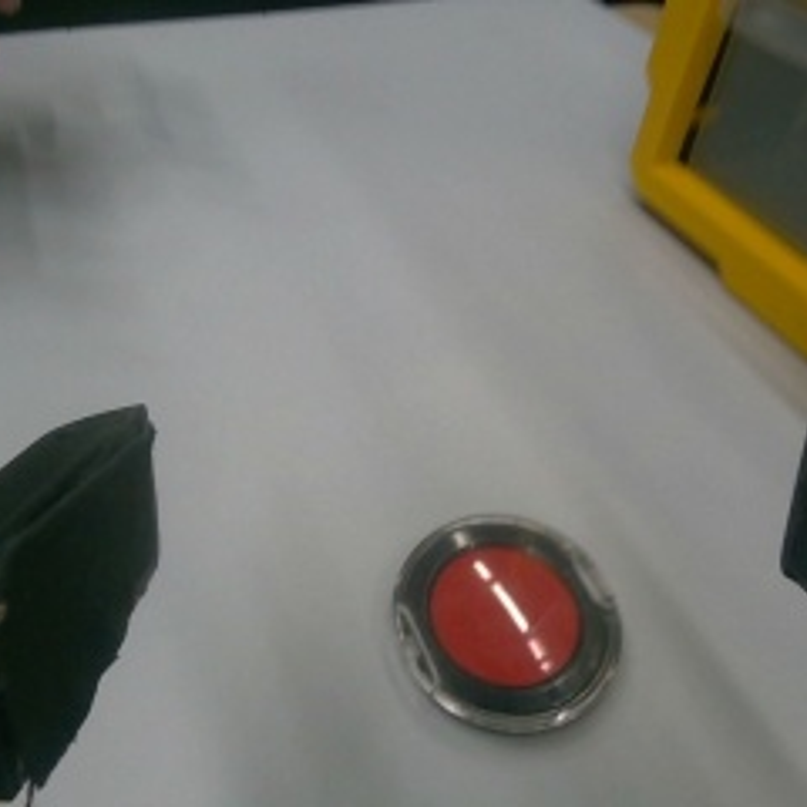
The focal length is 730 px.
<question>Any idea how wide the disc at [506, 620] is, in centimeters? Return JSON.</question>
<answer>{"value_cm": 5.8}</answer>
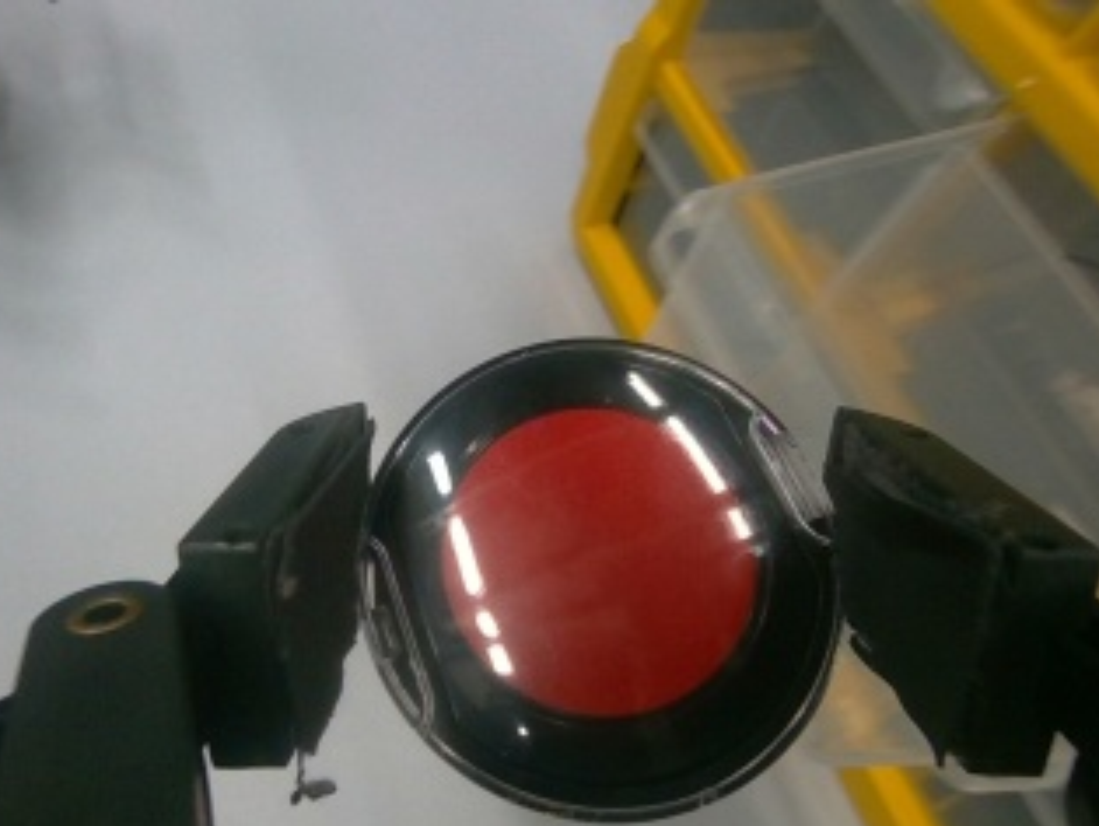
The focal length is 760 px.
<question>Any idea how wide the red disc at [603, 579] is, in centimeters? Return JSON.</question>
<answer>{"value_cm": 3.4}</answer>
